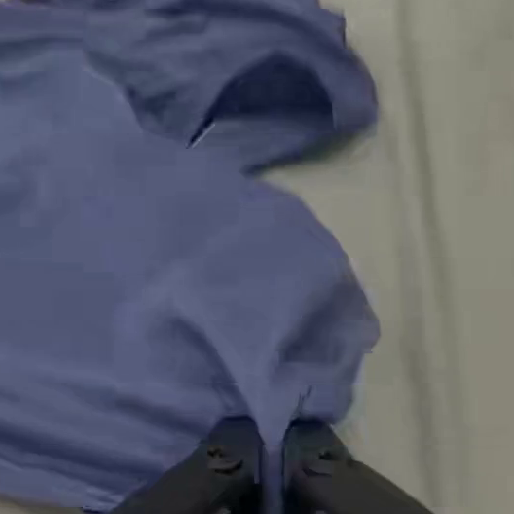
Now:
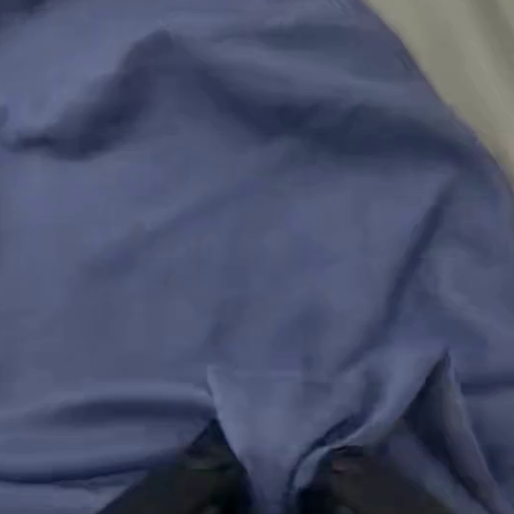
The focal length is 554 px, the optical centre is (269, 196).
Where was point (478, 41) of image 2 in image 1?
[403, 121]
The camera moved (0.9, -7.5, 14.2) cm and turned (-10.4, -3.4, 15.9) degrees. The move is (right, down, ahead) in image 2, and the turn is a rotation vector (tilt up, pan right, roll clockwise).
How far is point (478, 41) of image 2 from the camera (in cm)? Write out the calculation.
Match in image 1: (403, 121)
Lens distortion: too large to triangulate
Estimated depth ≈ 16.0 cm
